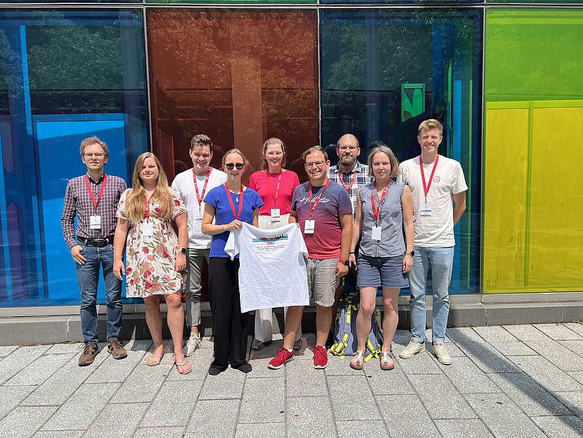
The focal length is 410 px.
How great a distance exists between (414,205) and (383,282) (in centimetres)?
83

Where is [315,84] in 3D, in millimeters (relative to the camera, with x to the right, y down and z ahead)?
(289, -1620, 4949)

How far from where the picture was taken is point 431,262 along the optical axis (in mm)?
3986

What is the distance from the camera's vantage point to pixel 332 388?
3352mm

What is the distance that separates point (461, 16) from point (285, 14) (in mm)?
2129

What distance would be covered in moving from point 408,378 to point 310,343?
1109 mm

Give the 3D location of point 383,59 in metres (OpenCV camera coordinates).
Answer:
(1.13, -1.94, 4.99)

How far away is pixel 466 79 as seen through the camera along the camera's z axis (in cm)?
503

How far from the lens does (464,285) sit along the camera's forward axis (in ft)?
16.8

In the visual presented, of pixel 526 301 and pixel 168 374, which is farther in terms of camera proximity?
pixel 526 301

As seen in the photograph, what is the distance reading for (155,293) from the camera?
3.71m

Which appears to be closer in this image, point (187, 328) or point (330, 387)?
point (330, 387)

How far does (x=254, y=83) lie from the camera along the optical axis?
4902 mm

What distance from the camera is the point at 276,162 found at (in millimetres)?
3994

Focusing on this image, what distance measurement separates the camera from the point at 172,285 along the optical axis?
3.73 meters

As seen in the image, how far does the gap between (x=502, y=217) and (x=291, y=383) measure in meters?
3.36

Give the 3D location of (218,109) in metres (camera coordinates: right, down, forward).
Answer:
(-0.87, -1.31, 4.87)

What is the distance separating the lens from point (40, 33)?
4742 mm

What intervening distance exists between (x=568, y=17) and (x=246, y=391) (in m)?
5.54

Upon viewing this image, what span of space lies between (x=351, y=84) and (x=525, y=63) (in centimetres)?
208

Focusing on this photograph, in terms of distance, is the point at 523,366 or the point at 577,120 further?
the point at 577,120

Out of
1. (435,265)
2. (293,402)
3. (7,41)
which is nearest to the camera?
(293,402)

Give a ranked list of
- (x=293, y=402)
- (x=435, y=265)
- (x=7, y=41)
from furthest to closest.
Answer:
1. (x=7, y=41)
2. (x=435, y=265)
3. (x=293, y=402)
